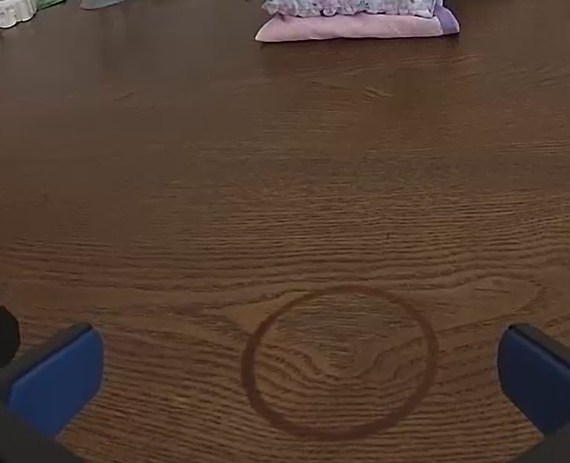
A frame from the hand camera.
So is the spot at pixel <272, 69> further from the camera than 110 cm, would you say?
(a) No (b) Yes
a
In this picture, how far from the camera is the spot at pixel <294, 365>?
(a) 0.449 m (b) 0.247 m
b
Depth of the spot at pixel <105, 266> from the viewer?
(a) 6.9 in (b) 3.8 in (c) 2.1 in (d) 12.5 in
d
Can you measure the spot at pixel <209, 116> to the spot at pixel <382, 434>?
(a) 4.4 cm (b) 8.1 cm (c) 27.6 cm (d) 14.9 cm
c
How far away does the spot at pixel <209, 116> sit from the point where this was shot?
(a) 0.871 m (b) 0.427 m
b
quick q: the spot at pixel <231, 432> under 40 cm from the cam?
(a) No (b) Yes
b
